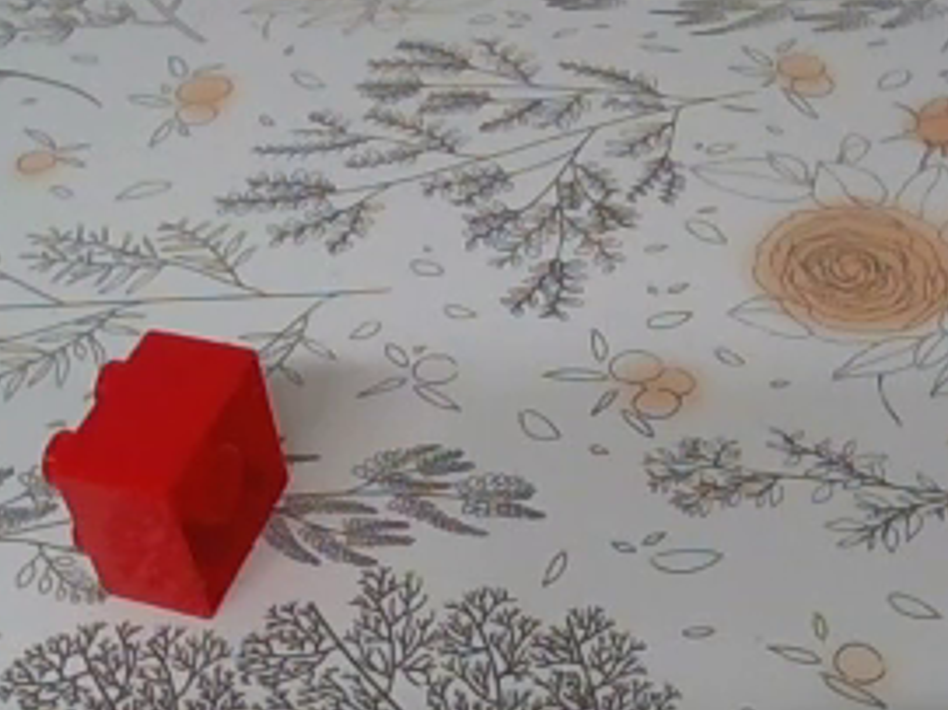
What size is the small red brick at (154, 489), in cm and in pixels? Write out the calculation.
Real size ≈ 4.3 cm
Edge pixels: (102, 580), (238, 347)
Size in the image = √((238 - 102)² + (580 - 347)²) = 270 px
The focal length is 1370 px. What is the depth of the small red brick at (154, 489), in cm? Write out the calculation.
Depth = focal length × real size / size in the image = 1370 × 4.3 / 270 = 21.8 cm
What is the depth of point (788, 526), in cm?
22.6
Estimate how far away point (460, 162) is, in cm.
29.8
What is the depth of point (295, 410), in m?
0.249
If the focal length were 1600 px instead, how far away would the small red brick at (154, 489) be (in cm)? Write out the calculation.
Depth = focal length × real size / size in the image = 1600 × 4.3 / 270 = 25.5 cm
